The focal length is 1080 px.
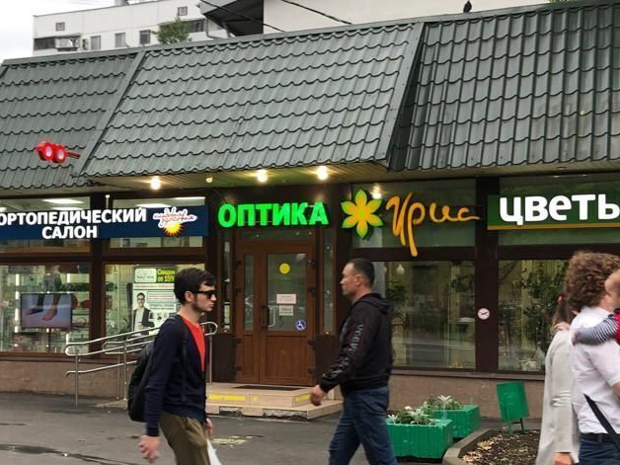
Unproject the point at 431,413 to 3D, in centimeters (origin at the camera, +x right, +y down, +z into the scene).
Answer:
(132, 197, 1186)

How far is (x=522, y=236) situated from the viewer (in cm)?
1522

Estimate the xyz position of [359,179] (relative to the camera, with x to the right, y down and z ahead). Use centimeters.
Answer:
(71, -77, 1592)

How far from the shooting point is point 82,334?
58.0 feet

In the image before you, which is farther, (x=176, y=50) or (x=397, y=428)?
(x=176, y=50)

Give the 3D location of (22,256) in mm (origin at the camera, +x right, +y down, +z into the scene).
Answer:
(-4853, 395, 17929)

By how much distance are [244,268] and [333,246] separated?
152 centimetres

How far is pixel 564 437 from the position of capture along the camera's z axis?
569cm

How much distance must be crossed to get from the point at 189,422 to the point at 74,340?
39.0 feet

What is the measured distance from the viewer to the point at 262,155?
15.2 m

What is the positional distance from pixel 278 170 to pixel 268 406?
10.7 feet

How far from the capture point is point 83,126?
1728 centimetres

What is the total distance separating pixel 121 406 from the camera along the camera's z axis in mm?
15588

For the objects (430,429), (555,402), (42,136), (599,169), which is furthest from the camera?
(42,136)

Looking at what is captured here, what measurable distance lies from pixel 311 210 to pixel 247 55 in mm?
2796

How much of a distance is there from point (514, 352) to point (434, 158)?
9.85ft

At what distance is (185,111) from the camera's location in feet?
53.9

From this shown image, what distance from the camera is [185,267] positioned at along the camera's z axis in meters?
17.1

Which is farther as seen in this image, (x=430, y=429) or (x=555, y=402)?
(x=430, y=429)

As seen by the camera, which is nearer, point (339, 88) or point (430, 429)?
point (430, 429)

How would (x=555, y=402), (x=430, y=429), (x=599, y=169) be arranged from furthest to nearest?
(x=599, y=169)
(x=430, y=429)
(x=555, y=402)

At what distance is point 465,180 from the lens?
15545mm

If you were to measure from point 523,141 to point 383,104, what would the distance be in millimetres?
1969
